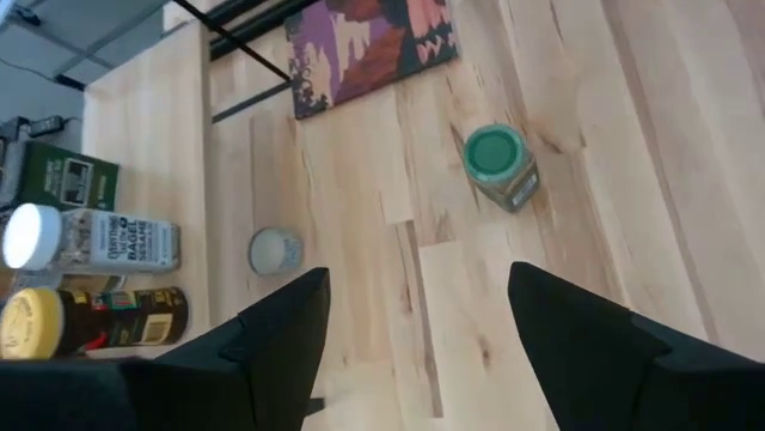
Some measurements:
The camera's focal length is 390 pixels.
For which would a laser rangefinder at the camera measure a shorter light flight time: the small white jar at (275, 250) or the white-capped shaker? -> the white-capped shaker
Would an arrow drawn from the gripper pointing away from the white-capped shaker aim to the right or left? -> right
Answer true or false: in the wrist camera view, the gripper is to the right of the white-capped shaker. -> true
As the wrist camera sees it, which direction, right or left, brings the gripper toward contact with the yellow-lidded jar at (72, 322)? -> left
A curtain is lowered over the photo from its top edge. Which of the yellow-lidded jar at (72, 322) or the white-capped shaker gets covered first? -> the white-capped shaker
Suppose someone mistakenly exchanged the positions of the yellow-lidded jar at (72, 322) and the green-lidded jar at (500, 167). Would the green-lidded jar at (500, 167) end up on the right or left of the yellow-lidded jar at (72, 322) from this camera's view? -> left
